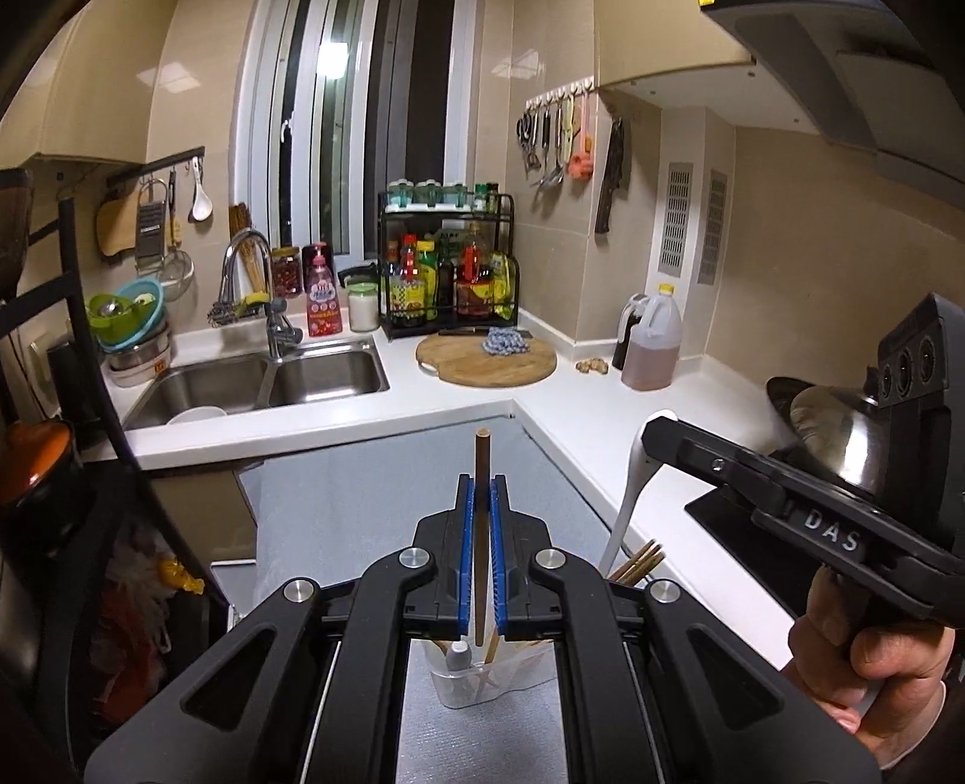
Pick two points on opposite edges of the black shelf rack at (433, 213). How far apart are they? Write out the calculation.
Physical size ≈ 41.6 cm
Opposite edges: (377, 266), (518, 266)
Size in pixels = 518 - 377 = 141 px
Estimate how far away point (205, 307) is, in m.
0.889
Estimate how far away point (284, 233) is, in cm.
101.4
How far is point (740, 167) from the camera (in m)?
0.635
